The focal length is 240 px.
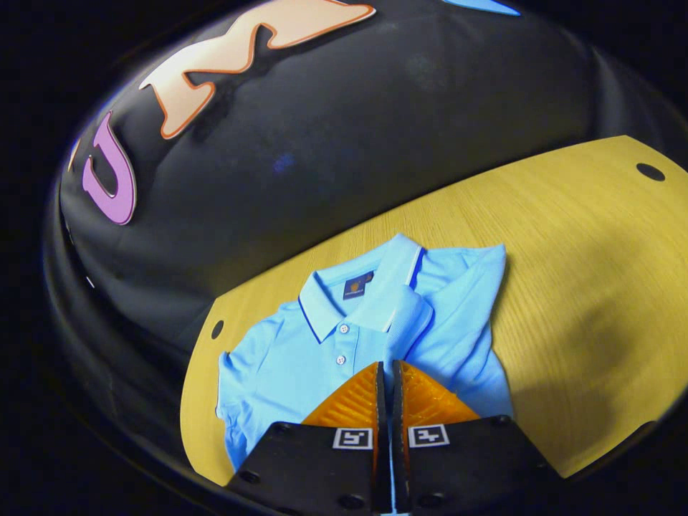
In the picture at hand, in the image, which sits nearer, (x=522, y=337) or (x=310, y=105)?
(x=522, y=337)

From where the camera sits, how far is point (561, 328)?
0.313 feet

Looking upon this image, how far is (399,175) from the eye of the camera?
28.6 centimetres

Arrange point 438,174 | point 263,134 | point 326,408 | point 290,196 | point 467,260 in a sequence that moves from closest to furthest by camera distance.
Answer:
point 326,408 → point 467,260 → point 263,134 → point 438,174 → point 290,196

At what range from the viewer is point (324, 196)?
1.048ft

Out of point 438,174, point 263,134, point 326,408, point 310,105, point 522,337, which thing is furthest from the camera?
point 438,174

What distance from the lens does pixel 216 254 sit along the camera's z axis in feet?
1.37

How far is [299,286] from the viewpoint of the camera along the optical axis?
13.51 inches

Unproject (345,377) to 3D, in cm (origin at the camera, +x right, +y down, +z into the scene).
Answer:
(-0.4, 11.9, 17.8)

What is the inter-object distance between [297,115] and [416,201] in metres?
0.22

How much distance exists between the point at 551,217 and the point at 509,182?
0.10 metres

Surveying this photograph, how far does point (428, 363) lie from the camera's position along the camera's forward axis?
0.14 meters

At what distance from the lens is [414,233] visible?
0.27 meters

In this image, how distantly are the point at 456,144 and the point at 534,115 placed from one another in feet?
0.48

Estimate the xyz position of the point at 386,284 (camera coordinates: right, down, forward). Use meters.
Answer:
(0.043, 0.030, 0.226)

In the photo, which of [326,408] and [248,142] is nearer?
[326,408]

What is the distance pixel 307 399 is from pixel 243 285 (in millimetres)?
373

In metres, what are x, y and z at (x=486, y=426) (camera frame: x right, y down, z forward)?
(0.047, 0.070, 0.048)

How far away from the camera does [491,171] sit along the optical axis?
0.847 ft

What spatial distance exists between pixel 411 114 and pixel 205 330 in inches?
25.65

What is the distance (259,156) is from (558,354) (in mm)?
392

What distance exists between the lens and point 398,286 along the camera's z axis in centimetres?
21.4

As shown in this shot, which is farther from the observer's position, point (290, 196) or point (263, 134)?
point (290, 196)
